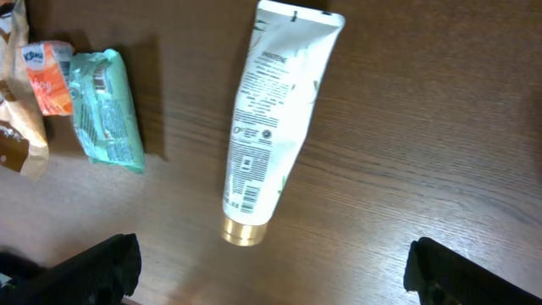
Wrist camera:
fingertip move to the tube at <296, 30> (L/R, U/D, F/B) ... right by 0.8 inches, up by 2.7 inches, forward by 6.0 inches
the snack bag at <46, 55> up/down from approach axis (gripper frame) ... up by 1.8 inches
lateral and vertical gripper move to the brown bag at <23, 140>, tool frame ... left by 12.5 inches, down by 2.4 inches
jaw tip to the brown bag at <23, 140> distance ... 16.2 inches
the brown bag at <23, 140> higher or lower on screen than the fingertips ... higher
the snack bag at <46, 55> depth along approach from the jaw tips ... 8.9 inches
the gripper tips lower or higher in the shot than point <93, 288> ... higher
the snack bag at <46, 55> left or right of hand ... left
